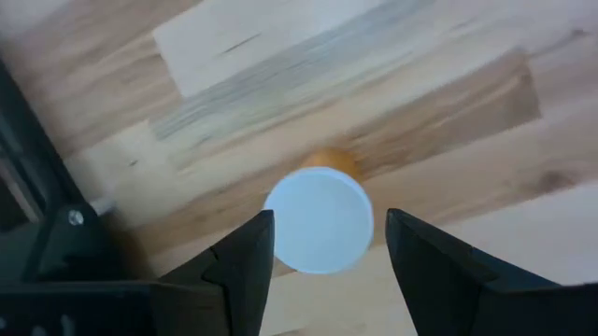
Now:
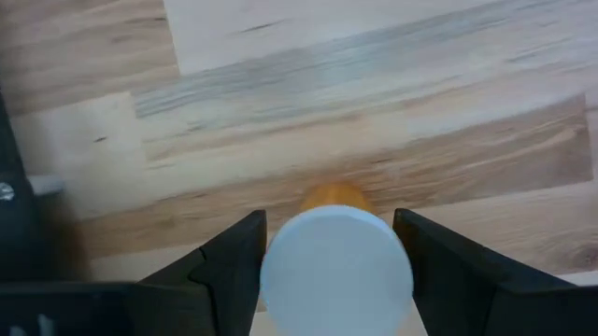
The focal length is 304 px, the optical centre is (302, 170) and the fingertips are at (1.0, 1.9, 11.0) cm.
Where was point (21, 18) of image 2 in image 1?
[50, 78]
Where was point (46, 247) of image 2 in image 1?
[115, 252]
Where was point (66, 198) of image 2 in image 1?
[120, 213]
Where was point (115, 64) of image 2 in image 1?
[131, 100]
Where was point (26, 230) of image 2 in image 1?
[98, 242]
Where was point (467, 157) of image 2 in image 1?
[431, 118]
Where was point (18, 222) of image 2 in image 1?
[88, 237]
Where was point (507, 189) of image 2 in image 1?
[471, 138]
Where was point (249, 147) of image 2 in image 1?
[251, 145]
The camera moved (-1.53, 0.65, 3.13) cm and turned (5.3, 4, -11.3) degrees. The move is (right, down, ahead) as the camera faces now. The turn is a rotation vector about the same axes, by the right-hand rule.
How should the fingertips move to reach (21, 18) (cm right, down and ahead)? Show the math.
In image 1: (50, 78)
Lens distortion: small
Without the rotation = (50, 78) rotated by (-5.3, -4, 11.3) degrees = (42, 53)
Parallax in y = 53 - 18 = 35 px
Pixels from centre = 53 - 170 = -117 px
Depth = (focal length * move down - pixels from centre * move ahead) / parallax = (304 * 0.65 - (-117) * 3.13) / 35 = (197.6 - (-366.21)) / 35 = 563.81 / 35 = 16.1 cm
Right of the camera ≈ -15.0 cm
Down from the camera ≈ -8.2 cm
From the fingertips = (right, down, depth) - fingertips = (-15.0, -8.2, 16.1) - (1.0, 1.9, 11.0) = (-16.0, -10.1, 5.1) cm
Between the fingers? no
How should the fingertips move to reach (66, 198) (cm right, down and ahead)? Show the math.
In image 1: (120, 213)
Lens distortion: small
Without the rotation = (120, 213) rotated by (-5.3, -4, 11.3) degrees = (79, 204)
Parallax in x = 79 - 66 = 13 px
Pixels from centre = 79 - 302 = -223 px
Depth = (focal length * move right - pixels from centre * move ahead) / parallax = (304 * (-1.53) - (-223) * 3.13) / 13 = (-465.12 - (-697.99)) / 13 = 232.87 / 13 = 17.9 cm
Right of the camera ≈ -14.1 cm
Down from the camera ≈ 1.6 cm
From the fingertips = (right, down, depth) - fingertips = (-14.1, 1.6, 17.9) - (1.0, 1.9, 11.0) = (-15.1, -0.3, 6.9) cm
Between the fingers? no
